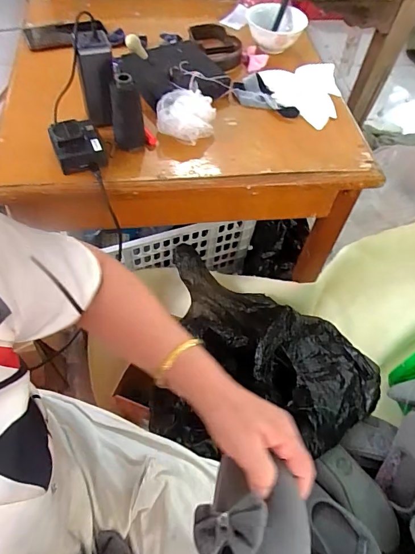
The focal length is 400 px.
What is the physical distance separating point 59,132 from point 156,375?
1.310 feet

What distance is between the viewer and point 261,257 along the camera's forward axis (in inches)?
43.67

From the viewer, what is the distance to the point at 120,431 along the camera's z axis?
548 millimetres

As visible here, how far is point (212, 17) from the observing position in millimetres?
915

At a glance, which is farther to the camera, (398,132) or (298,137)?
(398,132)

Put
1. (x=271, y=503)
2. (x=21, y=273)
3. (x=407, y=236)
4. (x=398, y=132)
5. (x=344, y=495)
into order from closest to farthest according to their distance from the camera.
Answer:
(x=21, y=273)
(x=271, y=503)
(x=344, y=495)
(x=407, y=236)
(x=398, y=132)

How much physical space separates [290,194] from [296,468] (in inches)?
17.44

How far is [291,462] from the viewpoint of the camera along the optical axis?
0.357m

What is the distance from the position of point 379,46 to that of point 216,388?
1.224m

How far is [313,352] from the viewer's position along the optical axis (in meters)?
0.889

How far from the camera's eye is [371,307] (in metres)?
1.143

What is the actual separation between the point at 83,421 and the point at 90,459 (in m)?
0.050

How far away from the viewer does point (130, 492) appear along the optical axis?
18.92 inches

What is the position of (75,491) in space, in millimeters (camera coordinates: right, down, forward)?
(-152, 247, 462)

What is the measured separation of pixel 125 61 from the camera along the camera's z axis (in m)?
0.740

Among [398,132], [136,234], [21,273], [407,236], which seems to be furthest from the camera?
[398,132]

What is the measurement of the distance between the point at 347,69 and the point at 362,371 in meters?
0.906

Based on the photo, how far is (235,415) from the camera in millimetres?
356

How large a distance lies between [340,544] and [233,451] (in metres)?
0.534

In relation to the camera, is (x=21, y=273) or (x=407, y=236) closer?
(x=21, y=273)

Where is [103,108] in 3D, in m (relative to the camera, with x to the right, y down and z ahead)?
(-0.165, -0.268, 0.638)

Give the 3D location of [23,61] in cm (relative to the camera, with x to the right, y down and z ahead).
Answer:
(-36.7, -43.0, 80.0)
